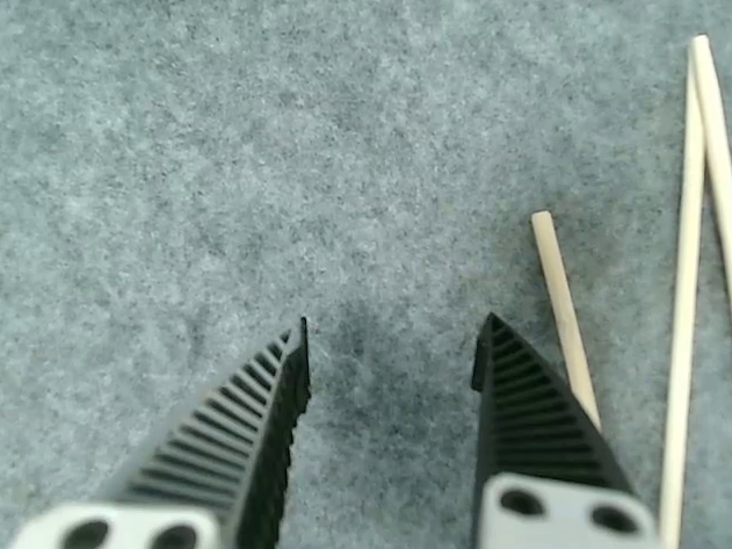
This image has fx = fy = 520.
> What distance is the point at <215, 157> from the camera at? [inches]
6.0 inches.
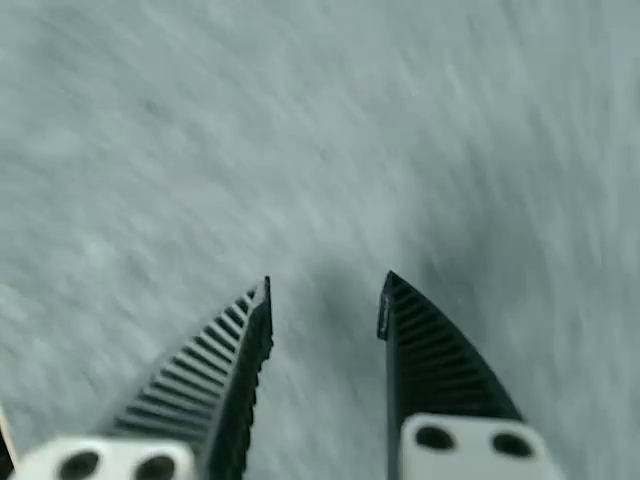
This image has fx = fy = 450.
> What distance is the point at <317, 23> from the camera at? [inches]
6.0 inches.
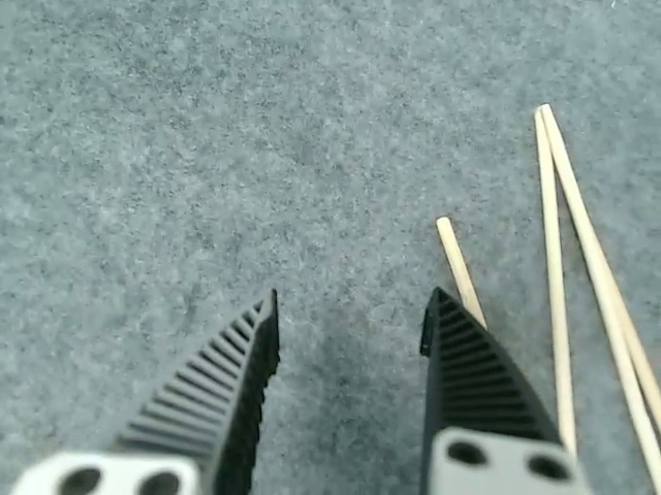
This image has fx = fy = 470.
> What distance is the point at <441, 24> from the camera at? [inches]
9.1 inches.
